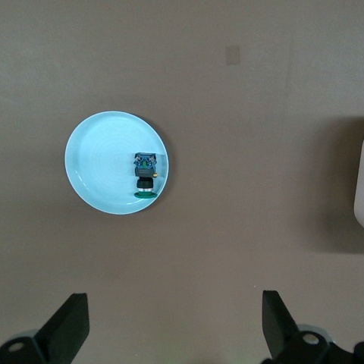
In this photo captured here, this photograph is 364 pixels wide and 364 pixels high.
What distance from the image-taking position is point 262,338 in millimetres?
608

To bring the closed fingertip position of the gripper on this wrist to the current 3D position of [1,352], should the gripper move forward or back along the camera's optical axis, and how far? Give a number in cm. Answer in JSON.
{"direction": "back", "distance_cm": 6.2}

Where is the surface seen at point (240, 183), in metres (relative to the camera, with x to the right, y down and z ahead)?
(0.107, 0.002, 0.530)

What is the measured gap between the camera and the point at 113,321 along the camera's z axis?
627mm

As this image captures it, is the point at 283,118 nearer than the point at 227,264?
Yes

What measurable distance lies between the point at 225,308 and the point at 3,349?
55.4 centimetres

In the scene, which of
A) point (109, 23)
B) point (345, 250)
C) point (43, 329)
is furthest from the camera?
point (345, 250)

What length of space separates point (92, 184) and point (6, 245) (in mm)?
229

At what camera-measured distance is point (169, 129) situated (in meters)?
0.52

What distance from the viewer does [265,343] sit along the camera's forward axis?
0.61m

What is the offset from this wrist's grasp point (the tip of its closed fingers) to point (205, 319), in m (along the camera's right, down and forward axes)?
(0.051, 0.224, 0.444)

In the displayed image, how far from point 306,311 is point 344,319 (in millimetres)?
83

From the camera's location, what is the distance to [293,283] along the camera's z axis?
57.1cm

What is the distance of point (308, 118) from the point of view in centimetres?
49.3

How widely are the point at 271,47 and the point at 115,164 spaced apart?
1.088ft

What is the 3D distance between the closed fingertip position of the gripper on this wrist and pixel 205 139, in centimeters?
38.1

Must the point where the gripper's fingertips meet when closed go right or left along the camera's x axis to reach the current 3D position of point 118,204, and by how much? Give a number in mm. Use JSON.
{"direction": "left", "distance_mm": 115}

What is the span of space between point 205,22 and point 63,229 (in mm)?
455

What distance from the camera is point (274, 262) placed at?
1.846 ft

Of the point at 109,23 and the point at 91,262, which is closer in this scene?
the point at 109,23

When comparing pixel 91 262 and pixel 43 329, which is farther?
pixel 91 262

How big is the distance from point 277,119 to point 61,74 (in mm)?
377

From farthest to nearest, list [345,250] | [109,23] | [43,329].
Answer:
[345,250]
[109,23]
[43,329]

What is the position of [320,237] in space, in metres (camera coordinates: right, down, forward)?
(0.263, 0.104, 0.543)

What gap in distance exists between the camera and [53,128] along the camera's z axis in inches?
21.06

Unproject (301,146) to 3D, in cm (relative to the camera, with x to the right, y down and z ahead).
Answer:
(20.9, -6.2, 50.5)

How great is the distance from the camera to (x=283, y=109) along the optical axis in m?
0.49
